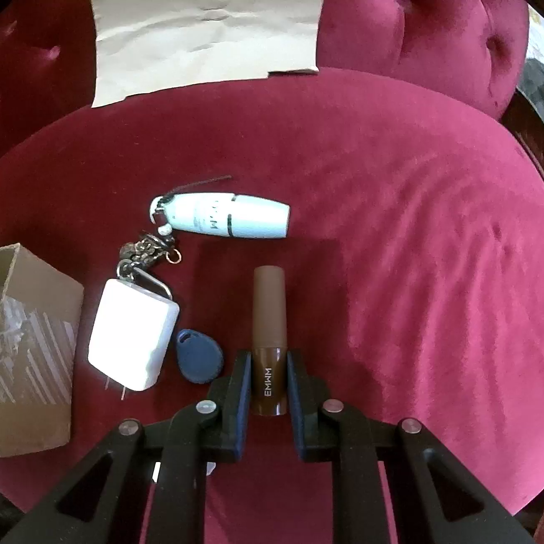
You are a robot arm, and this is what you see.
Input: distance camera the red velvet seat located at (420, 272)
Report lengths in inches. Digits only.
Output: 6.0
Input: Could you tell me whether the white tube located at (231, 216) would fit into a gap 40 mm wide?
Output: yes
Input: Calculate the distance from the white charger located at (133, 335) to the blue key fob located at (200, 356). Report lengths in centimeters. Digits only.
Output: 3.9
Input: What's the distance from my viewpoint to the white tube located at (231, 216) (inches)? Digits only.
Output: 5.4
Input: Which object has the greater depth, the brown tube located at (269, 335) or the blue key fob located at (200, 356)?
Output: blue key fob
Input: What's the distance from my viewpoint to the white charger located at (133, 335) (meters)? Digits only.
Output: 0.116
